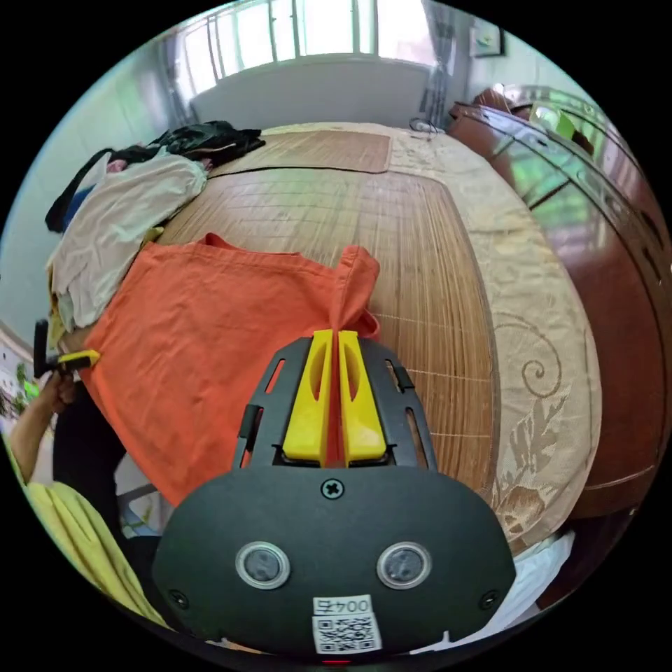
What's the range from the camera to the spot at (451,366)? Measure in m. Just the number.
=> 0.23
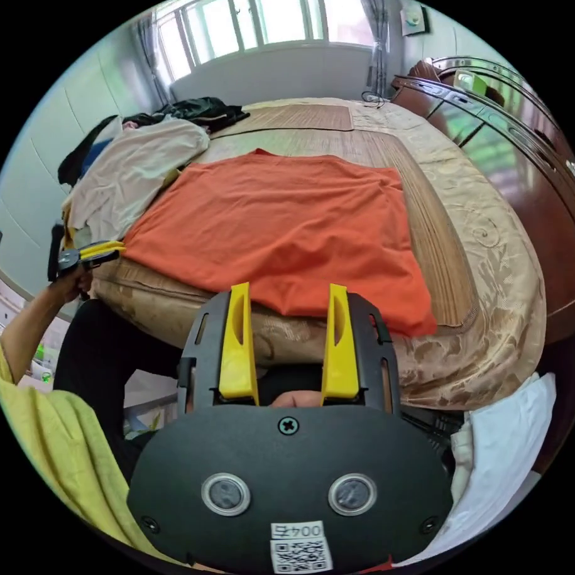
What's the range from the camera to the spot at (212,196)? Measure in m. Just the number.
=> 0.36
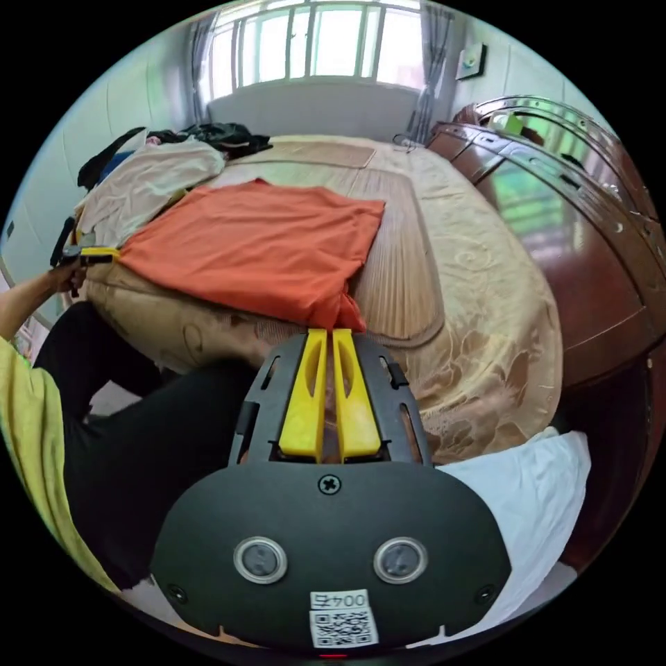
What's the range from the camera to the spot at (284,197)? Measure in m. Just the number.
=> 0.39
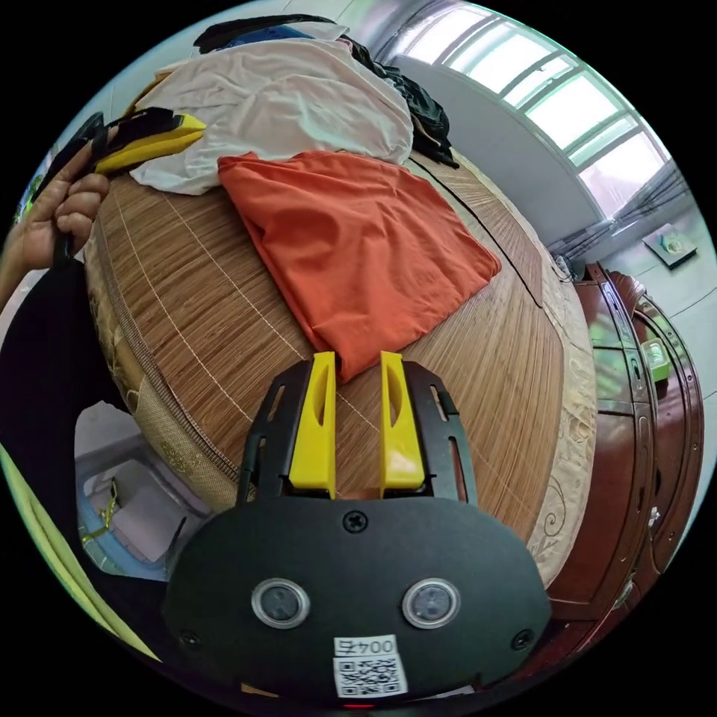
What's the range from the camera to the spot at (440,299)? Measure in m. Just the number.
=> 0.27
